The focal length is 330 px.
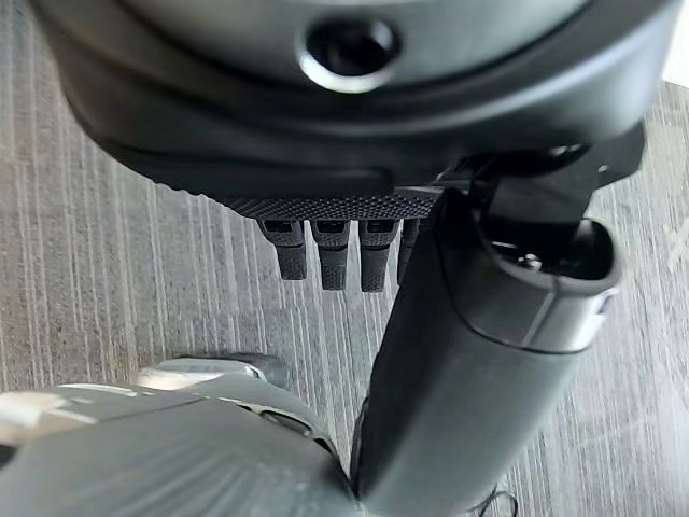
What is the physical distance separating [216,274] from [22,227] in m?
0.264

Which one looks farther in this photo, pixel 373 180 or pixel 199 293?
pixel 199 293

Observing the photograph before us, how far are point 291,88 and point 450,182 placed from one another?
33mm

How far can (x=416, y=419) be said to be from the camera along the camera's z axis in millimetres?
79

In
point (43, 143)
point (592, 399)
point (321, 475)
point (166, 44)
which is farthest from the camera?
point (592, 399)

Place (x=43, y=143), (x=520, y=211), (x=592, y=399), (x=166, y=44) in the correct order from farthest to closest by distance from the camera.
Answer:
(x=592, y=399), (x=43, y=143), (x=520, y=211), (x=166, y=44)

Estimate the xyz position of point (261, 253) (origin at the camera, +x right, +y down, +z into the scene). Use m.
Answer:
(-0.162, -0.027, 0.542)

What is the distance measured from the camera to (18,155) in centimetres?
45.8

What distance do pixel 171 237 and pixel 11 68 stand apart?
0.327m

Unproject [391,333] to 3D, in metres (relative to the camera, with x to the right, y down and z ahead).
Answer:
(0.009, 0.016, 0.084)

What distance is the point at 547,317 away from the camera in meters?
0.061

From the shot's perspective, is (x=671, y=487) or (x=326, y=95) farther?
(x=671, y=487)

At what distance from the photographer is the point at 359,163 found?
0.055 metres

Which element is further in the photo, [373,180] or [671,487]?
[671,487]

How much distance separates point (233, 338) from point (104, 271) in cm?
20.6

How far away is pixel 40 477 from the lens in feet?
0.239

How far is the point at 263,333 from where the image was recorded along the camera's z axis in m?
0.534

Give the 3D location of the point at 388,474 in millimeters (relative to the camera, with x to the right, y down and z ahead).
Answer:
(8, 58, 92)

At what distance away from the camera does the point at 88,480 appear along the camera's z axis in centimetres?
7.6

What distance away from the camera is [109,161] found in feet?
1.606

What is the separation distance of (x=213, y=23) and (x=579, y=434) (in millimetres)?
972

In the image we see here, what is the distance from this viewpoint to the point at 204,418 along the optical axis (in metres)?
0.107

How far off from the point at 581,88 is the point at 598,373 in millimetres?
959
